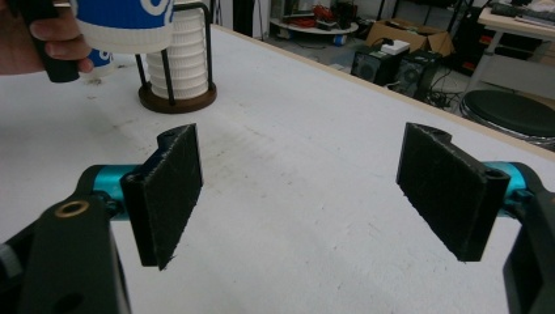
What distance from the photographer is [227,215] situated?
24.8 cm

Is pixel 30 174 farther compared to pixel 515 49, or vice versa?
pixel 515 49

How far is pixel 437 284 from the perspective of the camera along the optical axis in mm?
211

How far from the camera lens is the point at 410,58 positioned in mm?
1638

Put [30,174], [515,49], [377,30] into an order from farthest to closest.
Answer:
1. [377,30]
2. [515,49]
3. [30,174]

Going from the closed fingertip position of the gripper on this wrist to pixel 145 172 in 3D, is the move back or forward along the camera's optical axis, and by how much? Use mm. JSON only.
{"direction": "back", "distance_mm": 38}

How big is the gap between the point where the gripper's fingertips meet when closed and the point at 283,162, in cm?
19.8

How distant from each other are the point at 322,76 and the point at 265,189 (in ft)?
1.02

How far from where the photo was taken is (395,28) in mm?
2538

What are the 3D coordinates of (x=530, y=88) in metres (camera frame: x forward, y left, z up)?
(1.461, -1.309, 0.353)

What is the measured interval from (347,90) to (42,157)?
0.42 meters

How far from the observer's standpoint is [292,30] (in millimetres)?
3106

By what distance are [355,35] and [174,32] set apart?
3.40m

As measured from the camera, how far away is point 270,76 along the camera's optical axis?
497 mm

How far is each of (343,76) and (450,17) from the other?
281.9 cm

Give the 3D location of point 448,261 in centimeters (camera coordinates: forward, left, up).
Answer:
(22.8, -13.8, -8.4)

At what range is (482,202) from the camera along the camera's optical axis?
2.86 inches

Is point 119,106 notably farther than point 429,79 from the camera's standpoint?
No

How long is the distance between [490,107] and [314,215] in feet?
3.33

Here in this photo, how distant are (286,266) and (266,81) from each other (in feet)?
1.11

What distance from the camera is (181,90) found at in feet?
1.23

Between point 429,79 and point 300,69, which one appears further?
point 429,79

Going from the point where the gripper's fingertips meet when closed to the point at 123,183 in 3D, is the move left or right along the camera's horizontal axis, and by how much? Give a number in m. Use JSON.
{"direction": "left", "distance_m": 0.047}

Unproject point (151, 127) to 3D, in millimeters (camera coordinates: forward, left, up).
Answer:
(346, 154, 35)

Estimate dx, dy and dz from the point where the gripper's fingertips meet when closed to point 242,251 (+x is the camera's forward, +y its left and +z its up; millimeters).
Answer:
(109, 36, -68)

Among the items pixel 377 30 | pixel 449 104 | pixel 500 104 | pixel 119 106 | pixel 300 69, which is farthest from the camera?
pixel 377 30

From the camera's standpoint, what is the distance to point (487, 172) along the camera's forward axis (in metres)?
0.07
